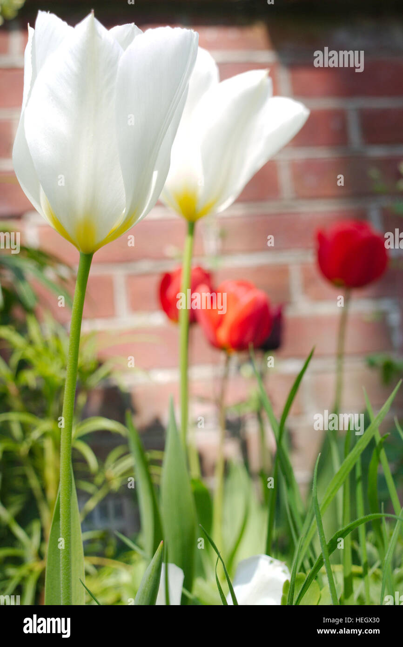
Question: I want to know how far the white tulip petal seen at <77, 134> is from the camera. No need to be exact. Tell me briefly.
Answer: Roughly 226 mm from the viewpoint.

Question: From the camera's viewpoint, is the white tulip seen at <98, 122> closer in than the red tulip seen at <236, 316>?
Answer: Yep

Question: Please tell me whether the spot at pixel <244, 227> or the green stem seen at <68, 429> is farther from the camera. Tell me briefly.
Answer: I'd go with the spot at pixel <244, 227>.

Question: Can you tell how far the spot at pixel <100, 317> is from the camera? No need to be exact. Tell me briefly.
Answer: Its depth is about 751 mm.

Question: distance camera the spot at pixel <260, 258>
No need to be exact. Tell me briefly.
Answer: It's 783 mm away.

Question: Please compute the straight-line distance between the spot at pixel <100, 317> and the white tulip seen at <98, 122>. No need to be exact. Tell me briefly.
Answer: Somewhere around 534 mm.

Question: How far does the red tulip seen at <236, 316> sit from the green stem seen at <68, 429>? No need to be exact. Tell me briefly.
Answer: Just about 308 mm.

